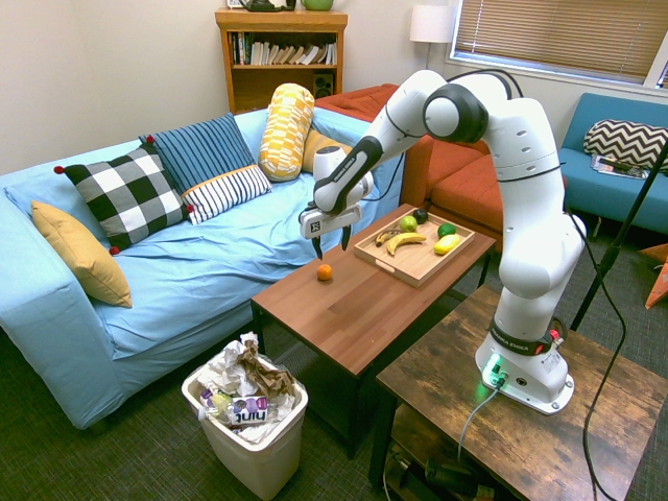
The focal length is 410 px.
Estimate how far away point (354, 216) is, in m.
1.262
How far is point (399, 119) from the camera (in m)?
0.866
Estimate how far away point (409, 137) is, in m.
0.887
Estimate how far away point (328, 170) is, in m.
1.105
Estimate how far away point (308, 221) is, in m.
1.178
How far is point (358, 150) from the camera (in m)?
0.924
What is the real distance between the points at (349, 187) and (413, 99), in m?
0.247
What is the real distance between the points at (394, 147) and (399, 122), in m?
0.057
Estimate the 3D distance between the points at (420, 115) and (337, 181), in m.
0.246
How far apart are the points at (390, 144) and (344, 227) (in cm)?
41.4
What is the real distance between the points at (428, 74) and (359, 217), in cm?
53.3
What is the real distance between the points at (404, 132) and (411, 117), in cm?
3.7
